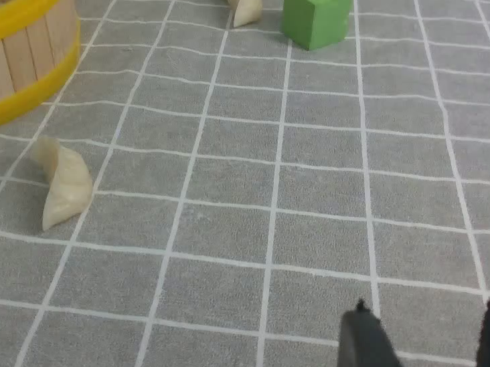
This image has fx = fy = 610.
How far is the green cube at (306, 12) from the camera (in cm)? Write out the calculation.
Real size ≈ 4.8 cm
Edges: (282, 10), (349, 18)
Size in the image = √((349 - 282)² + (18 - 10)²) = 67 px
Distance = focal length · real size / size in the image = 610 · 4.8 / 67 = 43.7 cm
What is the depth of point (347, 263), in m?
0.291
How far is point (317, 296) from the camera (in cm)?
27.6
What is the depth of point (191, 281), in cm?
28.3
